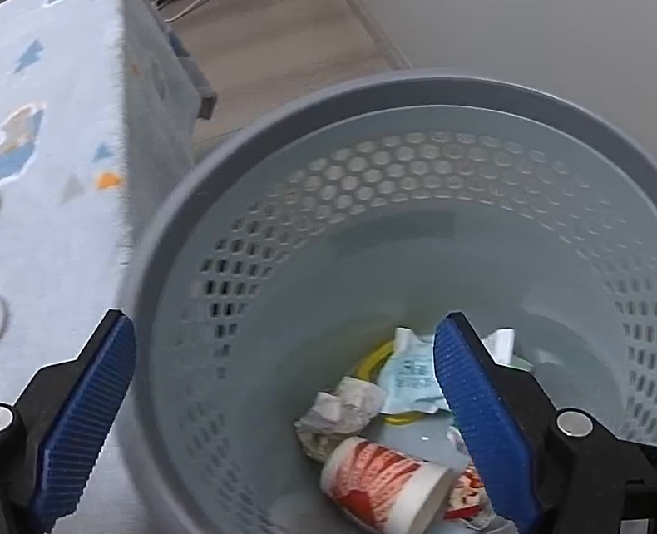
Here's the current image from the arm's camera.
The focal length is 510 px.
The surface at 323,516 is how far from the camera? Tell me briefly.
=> The range from the camera to the surface at 323,516 is 33.7 cm.
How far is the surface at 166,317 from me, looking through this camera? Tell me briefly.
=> The surface at 166,317 appears at a camera distance of 22.8 cm.
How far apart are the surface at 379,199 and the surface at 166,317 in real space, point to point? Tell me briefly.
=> Straight-line distance, the surface at 379,199 to the surface at 166,317: 15.5 cm.
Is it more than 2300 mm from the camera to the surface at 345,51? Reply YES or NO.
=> NO
